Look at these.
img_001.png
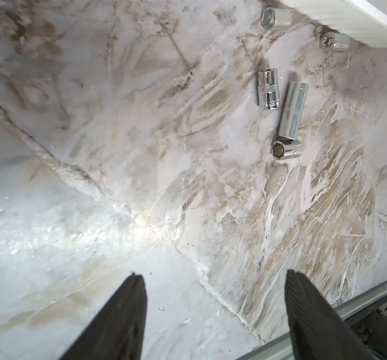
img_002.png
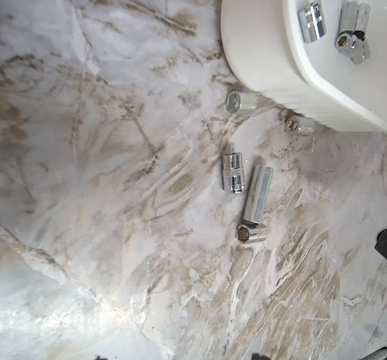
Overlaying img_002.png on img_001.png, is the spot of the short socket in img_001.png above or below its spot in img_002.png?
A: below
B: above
B
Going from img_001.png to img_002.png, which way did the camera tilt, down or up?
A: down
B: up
B
